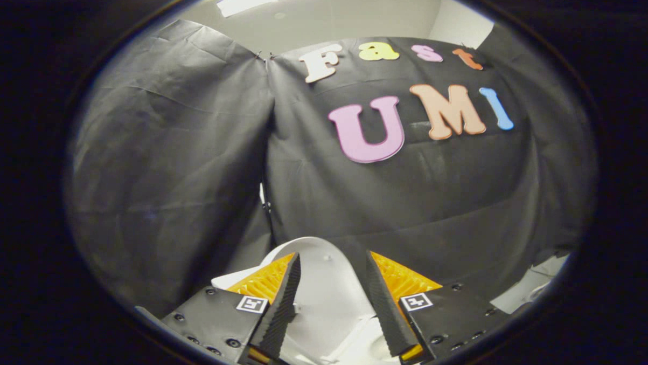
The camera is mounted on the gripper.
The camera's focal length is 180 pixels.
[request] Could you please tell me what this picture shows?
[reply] It is a fisheye view of a black and yellow gripper in front of a smooth white object, with colourful letters reading "Fast UMI" on a black cloth behind.
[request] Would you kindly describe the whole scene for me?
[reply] Two gripper jaws with black ridged inner faces, yellow parts and small black-and-white markers reach in from the bottom of a round, wide-angle view. Between them is a smooth white object with a rounded top. Behind it hangs a wrinkled black cloth bearing colourful letters that spell "Fast UMI", with a pale wall or ceiling visible above.
[request] Estimate how far from the lens the point near (323, 287) is. In mm, please.
[reply] about 354mm
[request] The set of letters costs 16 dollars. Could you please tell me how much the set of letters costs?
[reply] The set of letters costs 16 dollars.
